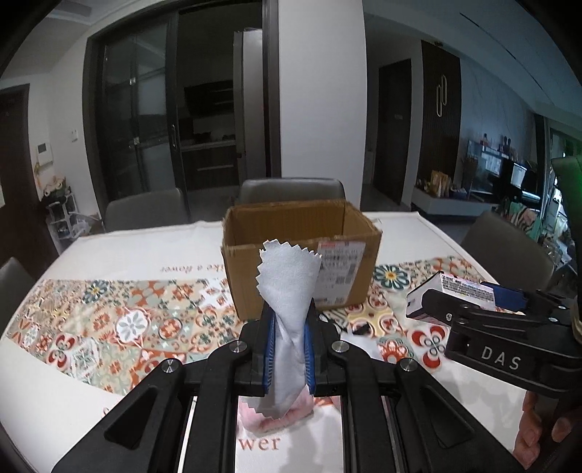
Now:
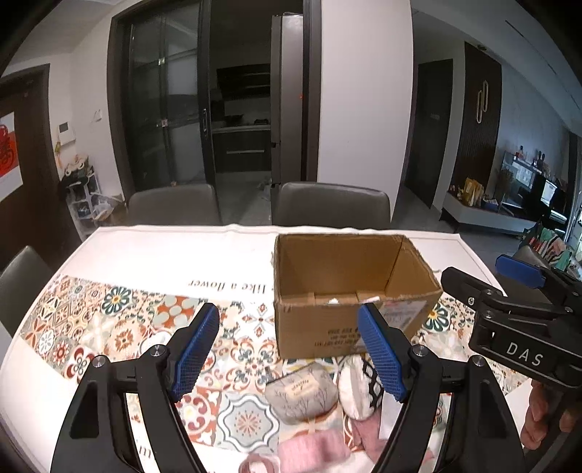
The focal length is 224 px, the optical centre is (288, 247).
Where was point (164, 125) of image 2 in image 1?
[136, 143]
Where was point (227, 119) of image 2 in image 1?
[196, 136]
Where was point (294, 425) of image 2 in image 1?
hidden
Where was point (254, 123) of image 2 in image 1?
[222, 138]
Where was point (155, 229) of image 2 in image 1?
[130, 233]
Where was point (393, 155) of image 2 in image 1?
[353, 153]
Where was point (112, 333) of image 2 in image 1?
[91, 318]
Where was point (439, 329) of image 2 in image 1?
[399, 288]
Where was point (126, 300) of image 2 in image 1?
[104, 290]
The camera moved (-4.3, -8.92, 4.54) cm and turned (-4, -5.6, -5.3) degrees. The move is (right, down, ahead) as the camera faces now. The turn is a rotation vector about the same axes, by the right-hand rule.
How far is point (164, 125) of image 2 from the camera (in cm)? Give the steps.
In image 1: (136, 143)
Lens distortion: too large to triangulate
Depth by eye ≈ 126.7 cm
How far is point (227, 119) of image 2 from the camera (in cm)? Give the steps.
In image 1: (196, 136)
Lens distortion: too large to triangulate
Depth by eye ≈ 309.7 cm
